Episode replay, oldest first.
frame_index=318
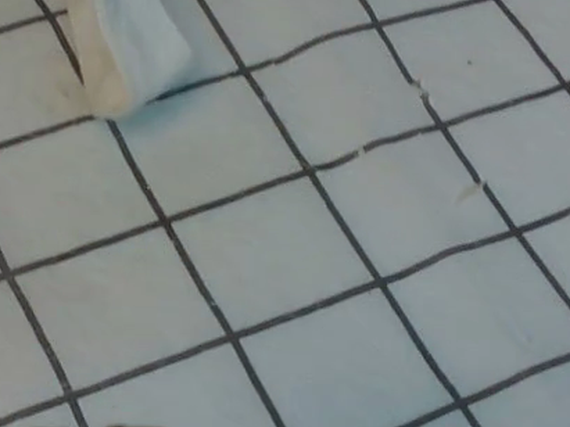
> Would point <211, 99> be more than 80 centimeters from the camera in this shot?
No
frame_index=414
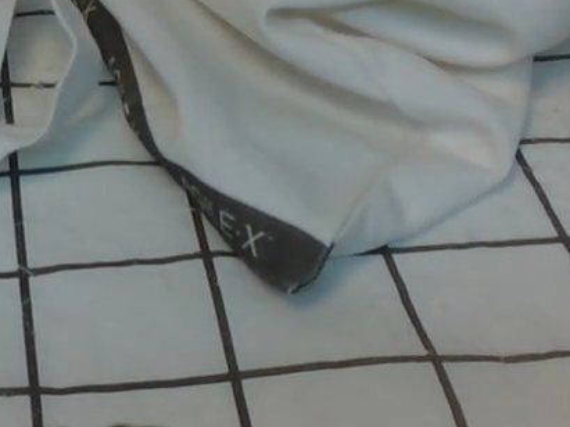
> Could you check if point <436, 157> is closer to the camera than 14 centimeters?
No
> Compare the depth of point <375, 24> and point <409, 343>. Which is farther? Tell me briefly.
From the camera's viewpoint, the farther of point <375, 24> and point <409, 343> is point <375, 24>.
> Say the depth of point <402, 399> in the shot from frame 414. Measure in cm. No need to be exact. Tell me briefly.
From the lens, point <402, 399> in the shot from frame 414 is about 29 centimeters away.
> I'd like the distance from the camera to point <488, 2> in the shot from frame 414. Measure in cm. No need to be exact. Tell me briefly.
Point <488, 2> in the shot from frame 414 lies at roughly 35 centimeters from the camera.
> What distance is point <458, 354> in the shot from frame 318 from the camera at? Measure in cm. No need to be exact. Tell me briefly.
Point <458, 354> in the shot from frame 318 sits 34 centimeters from the camera.
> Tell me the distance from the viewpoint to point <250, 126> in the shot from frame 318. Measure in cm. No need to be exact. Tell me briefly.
The distance between the lens and point <250, 126> in the shot from frame 318 is 36 centimeters.
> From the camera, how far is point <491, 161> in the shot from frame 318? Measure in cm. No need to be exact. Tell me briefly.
From the lens, point <491, 161> in the shot from frame 318 is about 38 centimeters away.
